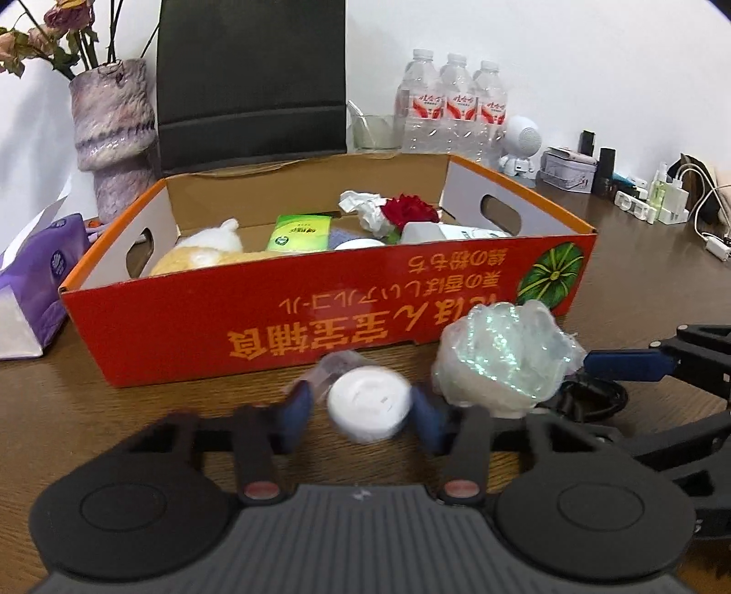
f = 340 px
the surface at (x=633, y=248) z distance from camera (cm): 37.0
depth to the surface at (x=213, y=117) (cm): 36.6
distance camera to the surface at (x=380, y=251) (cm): 15.7
